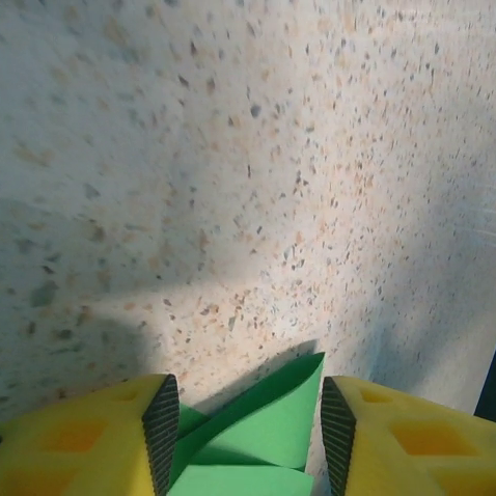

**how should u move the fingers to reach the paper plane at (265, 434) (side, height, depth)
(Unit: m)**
0.005 meters to the right; 0.041 meters down; 0.021 meters forward

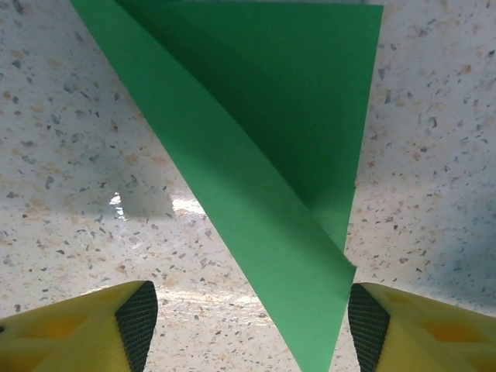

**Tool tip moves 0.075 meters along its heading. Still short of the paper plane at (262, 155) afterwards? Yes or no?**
no

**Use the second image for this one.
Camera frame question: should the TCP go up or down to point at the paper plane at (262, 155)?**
up

